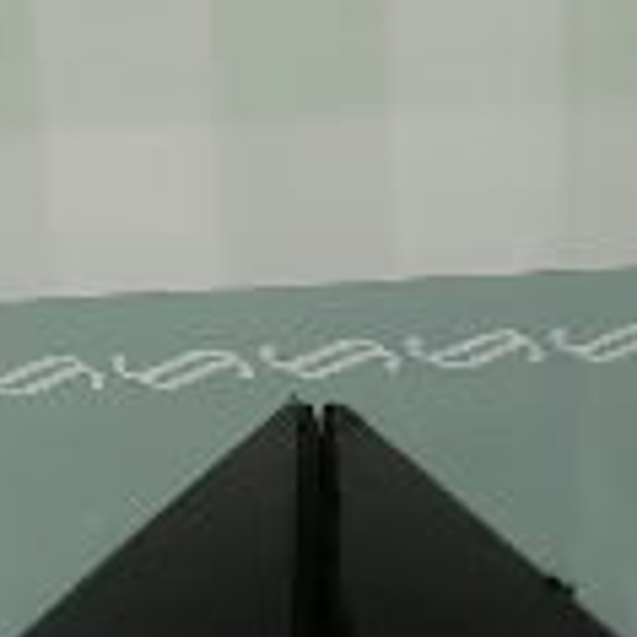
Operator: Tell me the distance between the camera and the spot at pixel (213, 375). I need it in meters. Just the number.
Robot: 0.312
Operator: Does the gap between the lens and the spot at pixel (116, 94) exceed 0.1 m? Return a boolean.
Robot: true
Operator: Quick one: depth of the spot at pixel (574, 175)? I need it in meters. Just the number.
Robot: 0.300
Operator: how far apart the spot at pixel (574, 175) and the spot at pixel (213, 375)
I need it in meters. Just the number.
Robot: 0.098
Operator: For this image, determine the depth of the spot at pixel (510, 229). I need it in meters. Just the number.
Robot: 0.303
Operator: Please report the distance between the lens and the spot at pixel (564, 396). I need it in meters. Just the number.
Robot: 0.317
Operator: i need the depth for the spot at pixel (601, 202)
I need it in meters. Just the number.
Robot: 0.302
